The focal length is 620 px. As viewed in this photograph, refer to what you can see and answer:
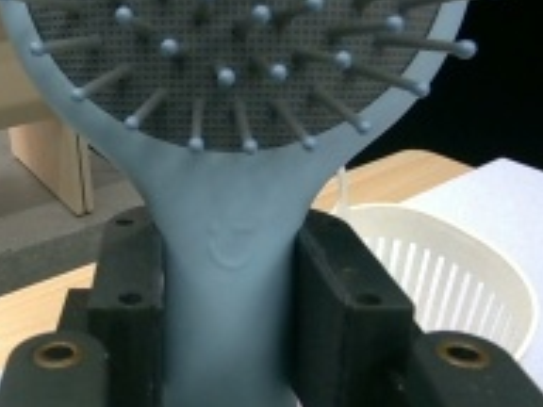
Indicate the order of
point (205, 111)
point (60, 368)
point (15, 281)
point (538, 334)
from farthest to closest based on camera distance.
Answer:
point (15, 281)
point (538, 334)
point (205, 111)
point (60, 368)

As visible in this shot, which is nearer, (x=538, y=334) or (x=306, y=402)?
(x=306, y=402)

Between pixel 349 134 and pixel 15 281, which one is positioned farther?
pixel 15 281

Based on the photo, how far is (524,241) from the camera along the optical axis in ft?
1.68

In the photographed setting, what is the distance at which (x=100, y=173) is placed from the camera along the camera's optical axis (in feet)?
6.79

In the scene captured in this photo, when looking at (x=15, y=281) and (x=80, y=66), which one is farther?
(x=15, y=281)

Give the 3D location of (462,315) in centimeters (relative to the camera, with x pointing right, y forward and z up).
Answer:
(9.2, 32.0, -5.5)

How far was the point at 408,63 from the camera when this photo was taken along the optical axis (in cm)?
8.9

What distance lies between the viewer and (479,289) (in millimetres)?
311

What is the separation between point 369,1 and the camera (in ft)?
0.28

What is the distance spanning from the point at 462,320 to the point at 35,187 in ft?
6.16

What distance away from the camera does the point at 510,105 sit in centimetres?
95.2

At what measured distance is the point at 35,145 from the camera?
194.7 cm

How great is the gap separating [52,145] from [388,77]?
1.91m

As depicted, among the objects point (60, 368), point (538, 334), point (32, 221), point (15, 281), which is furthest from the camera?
point (32, 221)

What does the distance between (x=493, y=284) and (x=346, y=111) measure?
24.2 centimetres

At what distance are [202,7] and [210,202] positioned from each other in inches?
1.06

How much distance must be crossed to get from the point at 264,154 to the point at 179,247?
19 mm

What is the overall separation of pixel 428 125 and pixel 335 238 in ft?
3.25

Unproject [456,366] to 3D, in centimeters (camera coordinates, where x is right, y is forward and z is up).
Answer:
(2.0, 7.2, -1.8)

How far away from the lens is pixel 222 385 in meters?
0.09

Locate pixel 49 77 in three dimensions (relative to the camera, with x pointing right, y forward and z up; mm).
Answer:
(-31, 82, 18)

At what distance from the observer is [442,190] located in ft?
1.91
